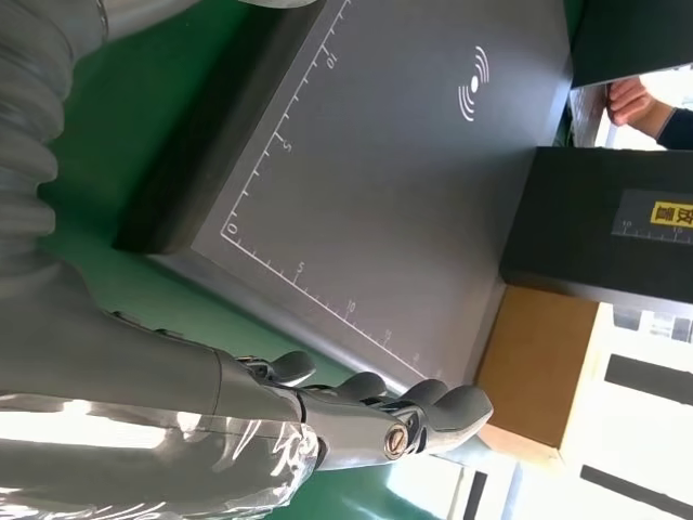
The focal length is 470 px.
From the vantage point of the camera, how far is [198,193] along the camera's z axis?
19.4cm

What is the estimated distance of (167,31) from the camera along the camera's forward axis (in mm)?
200

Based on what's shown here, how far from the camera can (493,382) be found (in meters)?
0.484

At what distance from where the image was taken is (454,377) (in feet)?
1.381

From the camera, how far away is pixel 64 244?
0.181 meters

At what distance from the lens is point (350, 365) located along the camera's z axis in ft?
0.959
